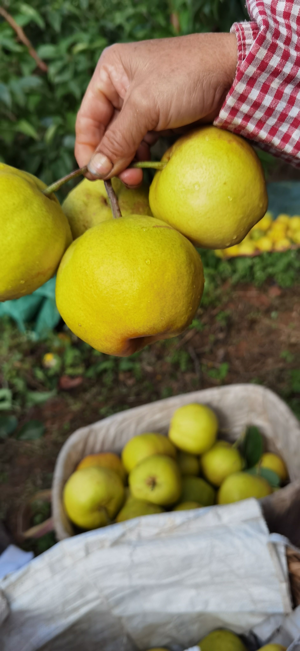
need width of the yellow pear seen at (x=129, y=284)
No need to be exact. 9 centimeters
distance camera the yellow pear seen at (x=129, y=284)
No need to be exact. 35 centimeters
